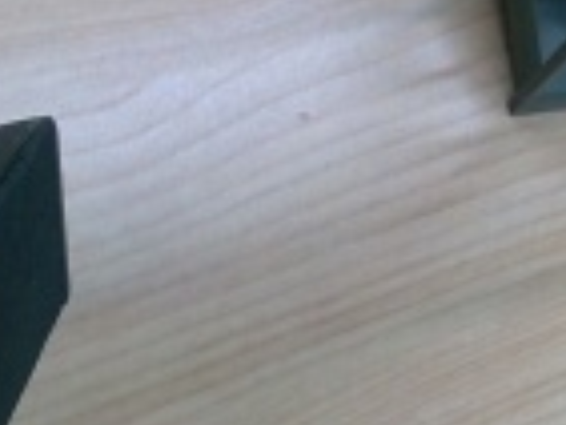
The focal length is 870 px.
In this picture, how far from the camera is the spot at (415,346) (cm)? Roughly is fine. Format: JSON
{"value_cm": 22}

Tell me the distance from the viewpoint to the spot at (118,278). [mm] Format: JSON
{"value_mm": 206}

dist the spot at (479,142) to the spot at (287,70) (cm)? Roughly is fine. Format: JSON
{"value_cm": 6}

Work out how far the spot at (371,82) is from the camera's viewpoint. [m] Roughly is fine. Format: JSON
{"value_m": 0.23}

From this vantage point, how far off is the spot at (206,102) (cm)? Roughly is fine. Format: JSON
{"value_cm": 22}

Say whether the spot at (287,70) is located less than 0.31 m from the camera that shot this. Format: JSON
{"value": true}

